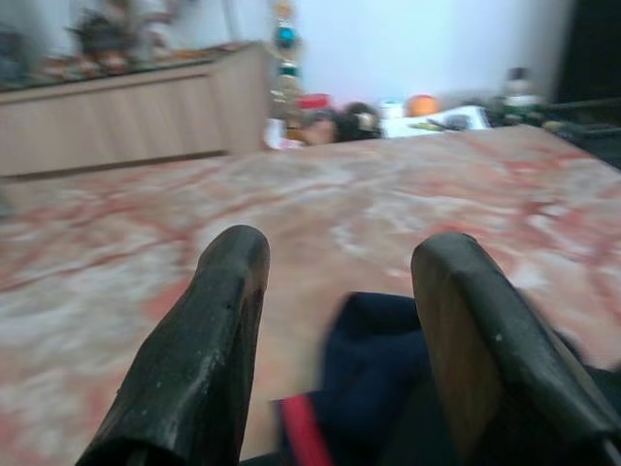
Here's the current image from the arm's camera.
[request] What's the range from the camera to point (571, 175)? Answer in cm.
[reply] about 49.7 cm
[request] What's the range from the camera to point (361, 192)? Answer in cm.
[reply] about 50.8 cm
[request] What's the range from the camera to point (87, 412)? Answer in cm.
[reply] about 25.2 cm
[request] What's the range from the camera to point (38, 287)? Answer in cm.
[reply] about 39.9 cm
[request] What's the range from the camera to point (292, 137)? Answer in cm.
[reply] about 117.7 cm
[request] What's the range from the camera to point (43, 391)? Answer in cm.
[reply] about 27.2 cm
